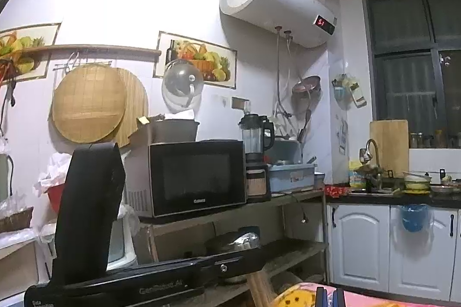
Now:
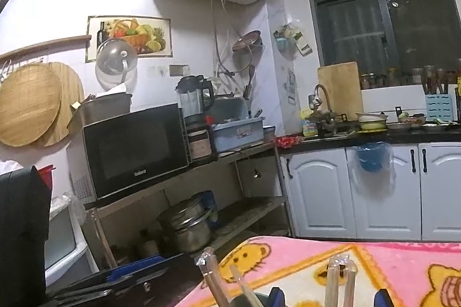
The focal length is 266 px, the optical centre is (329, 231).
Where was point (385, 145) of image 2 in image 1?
[428, 207]
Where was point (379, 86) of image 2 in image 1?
[426, 147]
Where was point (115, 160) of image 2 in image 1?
[176, 183]
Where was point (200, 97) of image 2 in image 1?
[261, 136]
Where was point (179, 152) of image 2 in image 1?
[238, 188]
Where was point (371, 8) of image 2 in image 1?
[425, 66]
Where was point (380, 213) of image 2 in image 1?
[414, 271]
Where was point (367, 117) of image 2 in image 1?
[412, 176]
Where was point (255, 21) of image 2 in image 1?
[316, 66]
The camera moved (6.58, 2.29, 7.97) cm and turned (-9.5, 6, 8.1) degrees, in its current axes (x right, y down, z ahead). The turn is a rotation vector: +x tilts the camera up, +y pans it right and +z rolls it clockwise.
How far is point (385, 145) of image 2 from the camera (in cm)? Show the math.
Match in image 1: (428, 207)
Lens distortion: too large to triangulate
Depth by eye ≈ 133.8 cm
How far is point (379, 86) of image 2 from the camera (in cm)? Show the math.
Match in image 1: (426, 147)
Lens distortion: too large to triangulate
Depth by eye ≈ 174.6 cm
